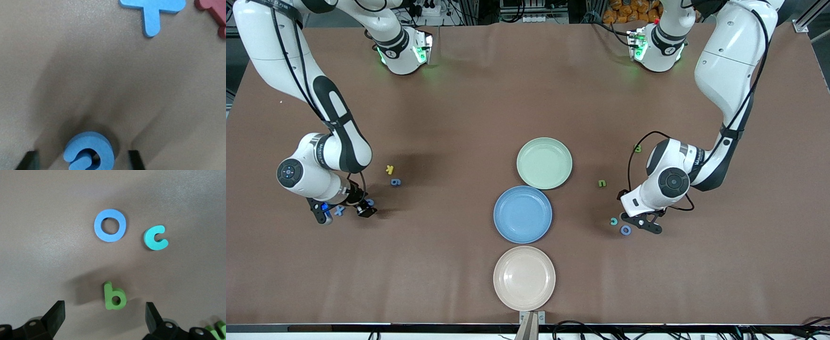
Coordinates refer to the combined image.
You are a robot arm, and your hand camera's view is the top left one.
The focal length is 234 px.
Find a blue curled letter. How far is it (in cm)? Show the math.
Location: (89, 156)
Edges: (69, 165), (111, 147)
Apparent size = sqrt((111 - 69)**2 + (165 - 147)**2) = 46 px
Physical size ~ 3.0 cm
Distance from the camera = focal length * physical size / apparent size = 234 * 3.0 / 46 = 15.3 cm
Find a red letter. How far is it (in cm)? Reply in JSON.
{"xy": [223, 10], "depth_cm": 13.3}
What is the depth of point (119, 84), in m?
0.147
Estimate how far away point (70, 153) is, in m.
0.149
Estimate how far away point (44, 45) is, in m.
0.143
